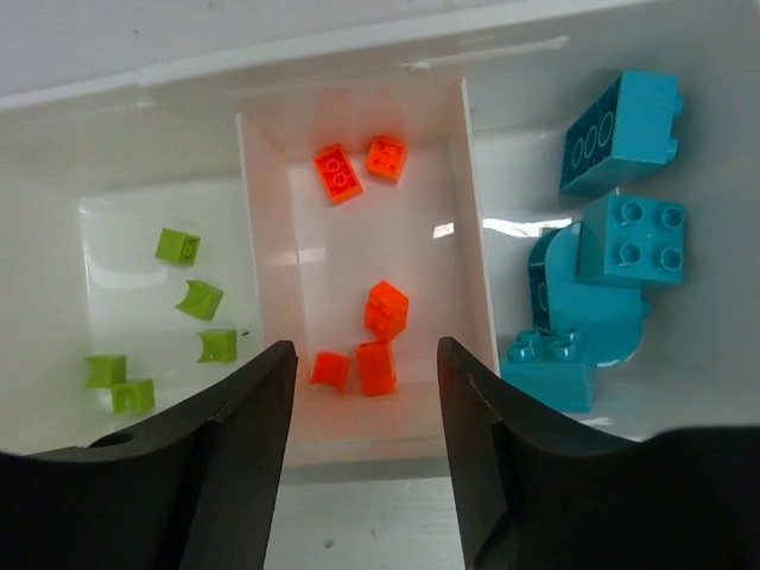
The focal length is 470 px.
jaw tip to the small orange-red lego at pixel x=334, y=166 distance (m): 0.12
the green lego at pixel x=178, y=246 left-right offset from the fingertips (m): left: 0.10
the green lego at pixel x=178, y=246 offset from fingertips along pointing direction (m): 0.09
tool tip to the small orange-red plastic brick at pixel x=386, y=159 (m): 0.11
